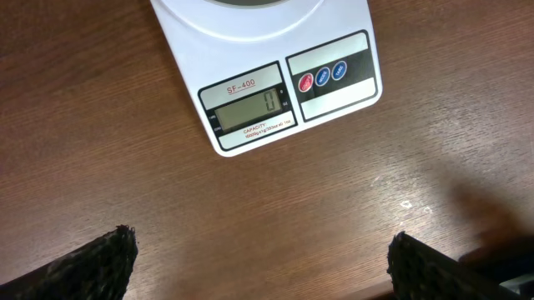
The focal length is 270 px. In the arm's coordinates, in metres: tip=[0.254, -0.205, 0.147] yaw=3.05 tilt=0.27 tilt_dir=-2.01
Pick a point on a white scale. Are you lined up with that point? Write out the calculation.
White scale: pixel (277, 57)
Spot straight below the gripper: (250, 151)
Error right in the image ~ 0.020 m
Error up in the image ~ 0.080 m
Image right, in the arm's axes = (cos(yaw), sin(yaw)) = (cos(3.05), sin(3.05)) = (-0.996, 0.091)
Image up, in the arm's axes = (-sin(yaw), cos(yaw)) = (-0.091, -0.996)
Move = error right * image right + error up * image up = 0.020 * (-0.996, 0.091) + 0.080 * (-0.091, -0.996) = (-0.027, -0.078) m
Goal = tip + move = (0.254, -0.205) + (-0.027, -0.078) = (0.227, -0.283) m
Distance to move = sqrt((-0.027)**2 + (-0.078)**2) = 0.083 m
Lined up (within 0.02 m)? 0.083 >= 0.02, so no
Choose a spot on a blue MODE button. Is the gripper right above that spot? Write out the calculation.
Blue MODE button: pixel (340, 67)
Spot straight below the gripper: (250, 151)
Error right in the image ~ 0.072 m
Error up in the image ~ 0.074 m
Image right, in the arm's axes = (cos(yaw), sin(yaw)) = (cos(3.05), sin(3.05)) = (-0.996, 0.091)
Image up, in the arm's axes = (-sin(yaw), cos(yaw)) = (-0.091, -0.996)
Move = error right * image right + error up * image up = 0.072 * (-0.996, 0.091) + 0.074 * (-0.091, -0.996) = (-0.078, -0.067) m
Goal = tip + move = (0.254, -0.205) + (-0.078, -0.067) = (0.176, -0.272) m
Distance to move = sqrt((-0.078)**2 + (-0.067)**2) = 0.103 m
Lined up (within 0.02 m)? 0.103 >= 0.02, so no
